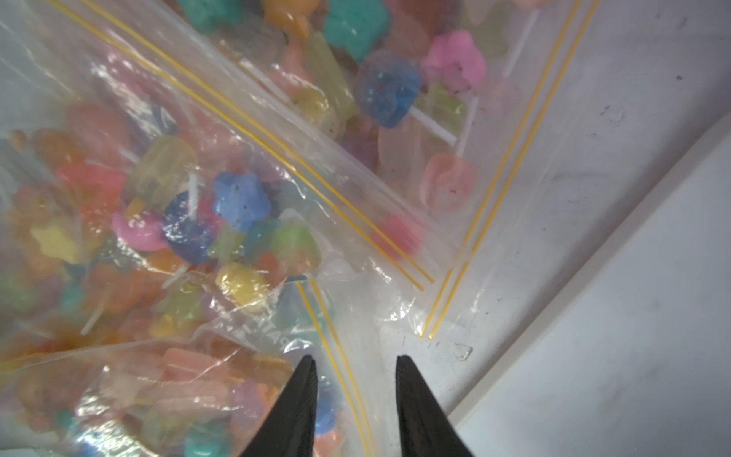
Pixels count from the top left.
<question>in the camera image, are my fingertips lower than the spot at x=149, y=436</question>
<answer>no</answer>
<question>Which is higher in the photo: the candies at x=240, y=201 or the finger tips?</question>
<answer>the candies at x=240, y=201</answer>
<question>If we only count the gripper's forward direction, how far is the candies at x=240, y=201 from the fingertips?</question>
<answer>0.031 metres</answer>
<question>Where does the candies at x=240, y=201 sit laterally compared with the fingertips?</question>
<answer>0.047 metres to the left</answer>
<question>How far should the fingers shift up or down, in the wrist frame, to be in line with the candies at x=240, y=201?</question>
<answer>0.051 metres up</answer>
